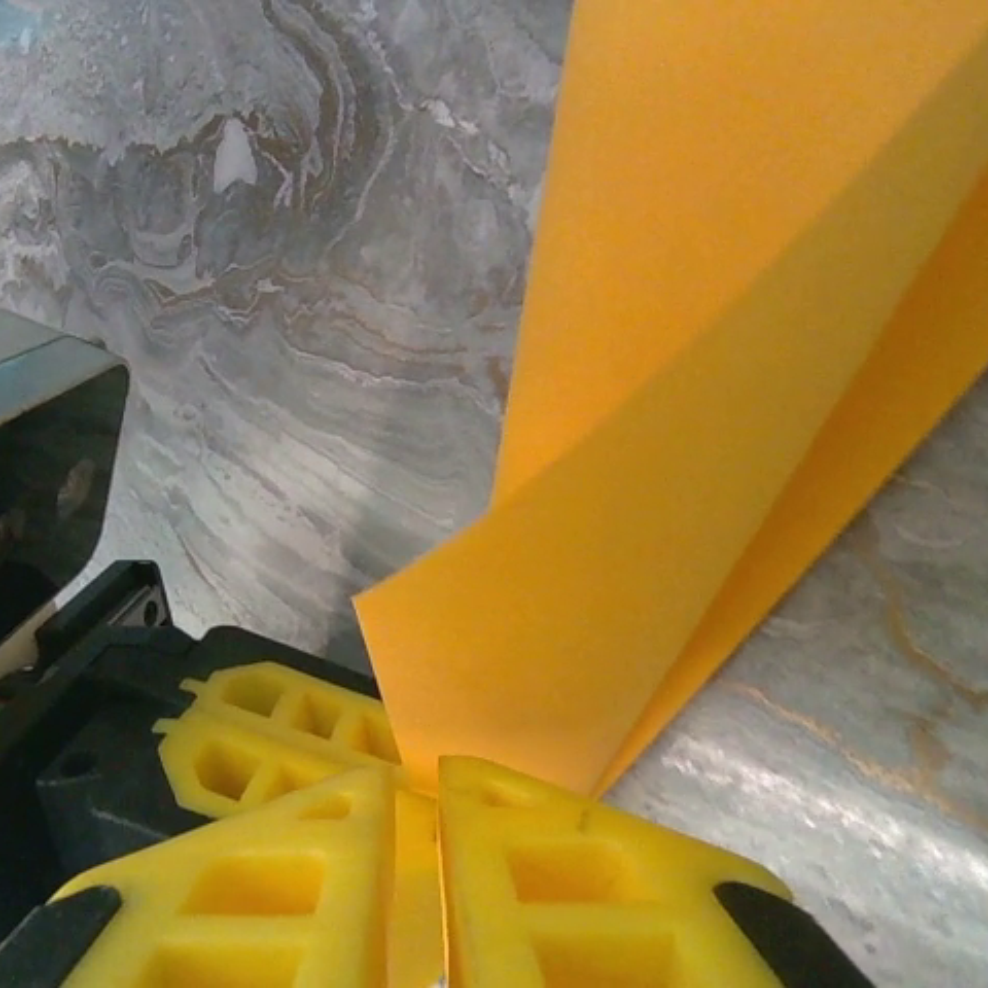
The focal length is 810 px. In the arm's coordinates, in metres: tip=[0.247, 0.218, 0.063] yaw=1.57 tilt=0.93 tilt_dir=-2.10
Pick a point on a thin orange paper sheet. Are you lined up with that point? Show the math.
Thin orange paper sheet: at (768, 173)
Going straight down, the gripper lands at: (634, 719)
Offset right in the picture ≈ 0.024 m
Offset up in the picture ≈ 0.074 m
Picture right, in the arm's axes = (cos(yaw), sin(yaw)) = (cos(1.57), sin(1.57)) = (0.001, 1.000)
Picture up, in the arm's axes = (-sin(yaw), cos(yaw)) = (-1.000, 0.001)
Move = offset right × picture right + offset up × picture up = 0.024 × (0.001, 1.000) + 0.074 × (-1.000, 0.001) = (-0.074, 0.024) m
New position = tip + move = (0.247, 0.218) + (-0.074, 0.024) = (0.173, 0.242) m
Distance to move = √((-0.074)² + 0.024²) = 0.078 m
Lined up (within 0.02 m)? 0.078 ≥ 0.02, so no
